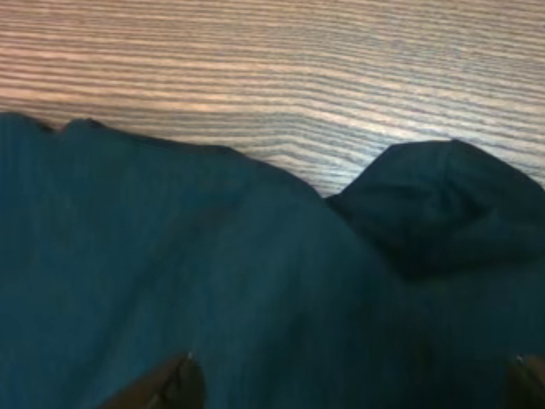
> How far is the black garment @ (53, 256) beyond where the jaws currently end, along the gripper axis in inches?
5.5 in
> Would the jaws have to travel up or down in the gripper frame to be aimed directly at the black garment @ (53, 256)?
down
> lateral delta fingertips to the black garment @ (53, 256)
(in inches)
left 5.5 in
